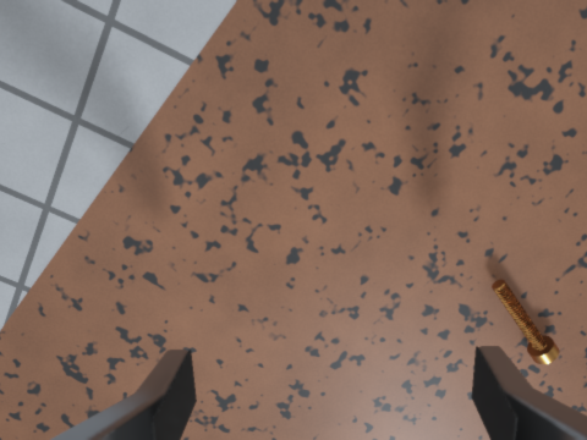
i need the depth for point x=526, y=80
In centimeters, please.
16.0 centimeters, roughly.
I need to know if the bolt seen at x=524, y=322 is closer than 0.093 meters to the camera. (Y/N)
N.
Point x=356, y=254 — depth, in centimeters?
Maybe 18.5 centimeters.
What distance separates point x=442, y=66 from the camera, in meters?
Estimated at 0.161 meters.
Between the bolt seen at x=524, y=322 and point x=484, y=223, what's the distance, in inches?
I'd say 1.7 inches.
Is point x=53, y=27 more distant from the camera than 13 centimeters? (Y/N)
Y.
